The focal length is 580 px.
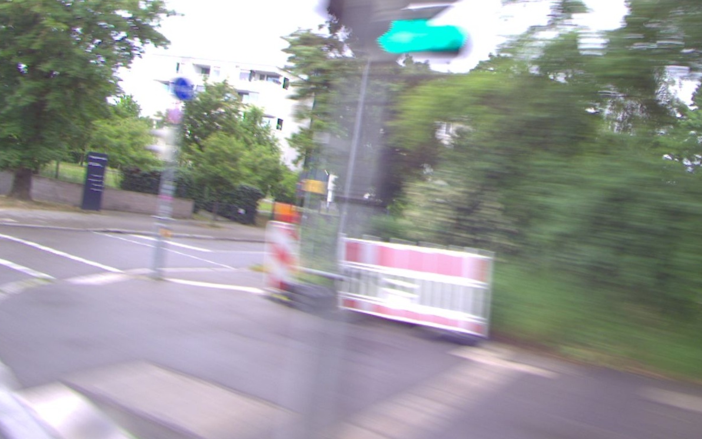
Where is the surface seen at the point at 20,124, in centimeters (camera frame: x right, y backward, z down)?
(-1175, -2309, -326)

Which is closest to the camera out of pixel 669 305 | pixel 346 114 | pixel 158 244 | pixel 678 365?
pixel 678 365

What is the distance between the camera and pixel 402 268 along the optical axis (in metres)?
7.27

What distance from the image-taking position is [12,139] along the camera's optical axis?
23.6m

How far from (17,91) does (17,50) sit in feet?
4.93

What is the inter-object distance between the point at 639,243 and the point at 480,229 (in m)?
3.93

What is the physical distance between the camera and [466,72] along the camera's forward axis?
10.6 ft

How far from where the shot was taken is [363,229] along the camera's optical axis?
3204 millimetres

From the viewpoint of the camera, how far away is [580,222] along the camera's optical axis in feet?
21.5

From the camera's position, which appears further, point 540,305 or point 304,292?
point 304,292

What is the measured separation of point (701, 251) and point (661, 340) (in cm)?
120

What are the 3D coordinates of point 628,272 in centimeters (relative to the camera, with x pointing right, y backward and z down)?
(352, -693, 64)

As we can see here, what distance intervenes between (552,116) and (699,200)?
3.79 metres

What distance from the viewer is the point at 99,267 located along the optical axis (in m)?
12.7

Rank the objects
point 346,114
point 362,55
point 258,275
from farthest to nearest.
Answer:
point 346,114 → point 258,275 → point 362,55

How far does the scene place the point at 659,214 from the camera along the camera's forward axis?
603cm

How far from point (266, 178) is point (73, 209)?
15.3m

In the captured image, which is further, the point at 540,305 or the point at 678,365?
the point at 540,305

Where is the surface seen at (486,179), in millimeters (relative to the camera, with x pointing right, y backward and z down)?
(2521, -10544, -718)

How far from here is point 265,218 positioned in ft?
123

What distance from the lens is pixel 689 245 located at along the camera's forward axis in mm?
5924

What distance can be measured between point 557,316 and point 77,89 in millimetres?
21328

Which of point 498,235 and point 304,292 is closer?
point 304,292
